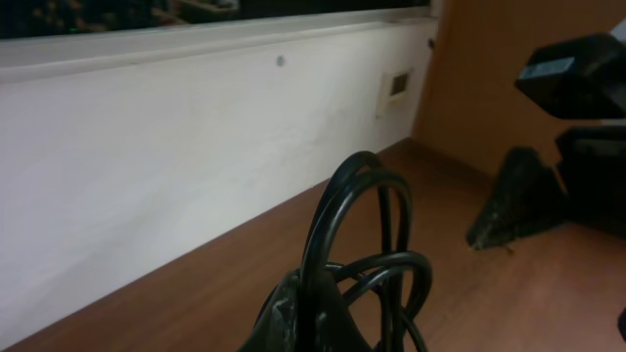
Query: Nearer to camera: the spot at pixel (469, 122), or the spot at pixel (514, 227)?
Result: The spot at pixel (514, 227).
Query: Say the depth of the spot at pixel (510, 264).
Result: Approx. 64.9 centimeters.
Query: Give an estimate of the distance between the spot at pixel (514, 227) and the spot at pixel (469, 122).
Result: Approx. 80.7 centimeters.
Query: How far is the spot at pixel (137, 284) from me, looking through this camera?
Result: Approx. 54.9 centimeters.
